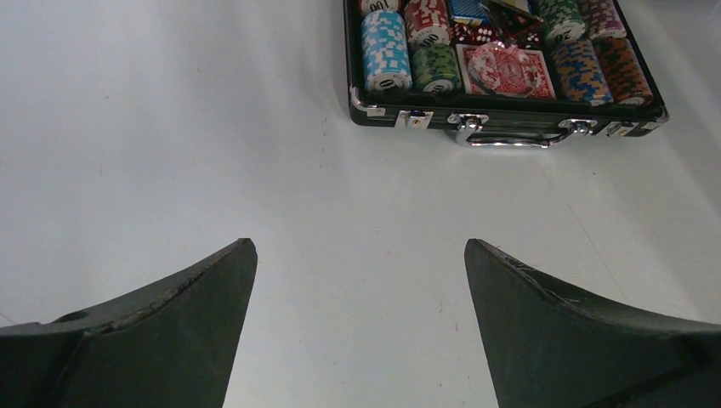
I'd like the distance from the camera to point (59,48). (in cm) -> roughly 30.9cm
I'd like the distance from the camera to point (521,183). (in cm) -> roughly 33.1cm
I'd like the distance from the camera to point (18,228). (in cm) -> roughly 25.3cm
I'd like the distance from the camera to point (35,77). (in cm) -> roughly 29.6cm
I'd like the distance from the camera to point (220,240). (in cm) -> roughly 27.1cm
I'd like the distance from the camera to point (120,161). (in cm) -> roughly 28.2cm
